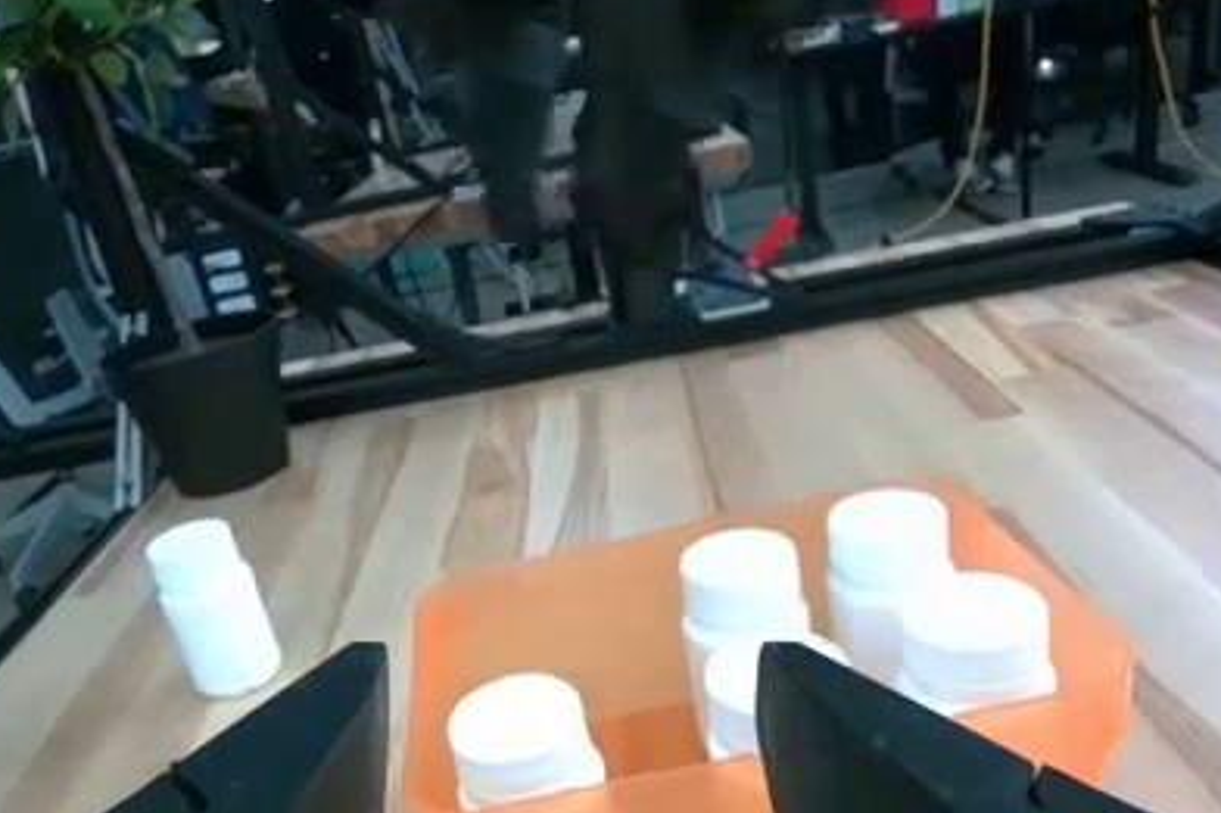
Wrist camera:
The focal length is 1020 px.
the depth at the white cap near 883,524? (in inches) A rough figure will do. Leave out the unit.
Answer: 11
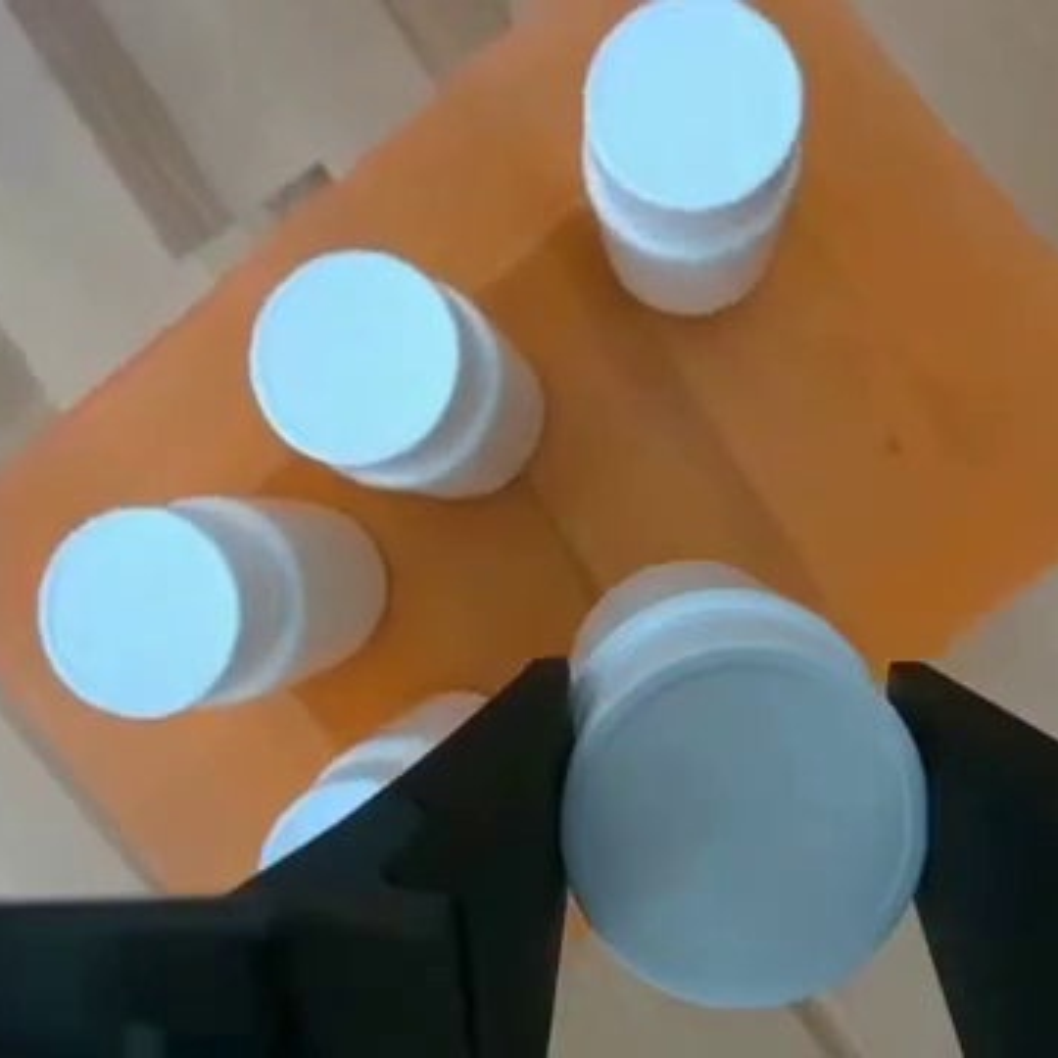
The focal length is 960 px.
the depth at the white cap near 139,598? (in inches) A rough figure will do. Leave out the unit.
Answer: 6
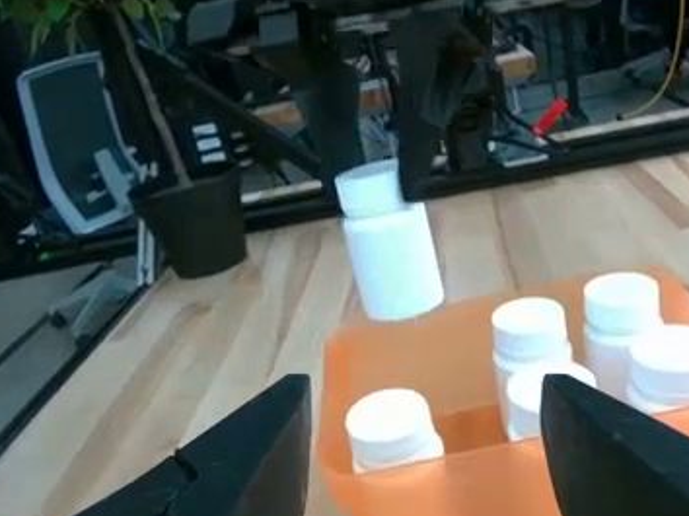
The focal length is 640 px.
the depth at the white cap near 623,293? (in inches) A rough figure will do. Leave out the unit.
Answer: 11
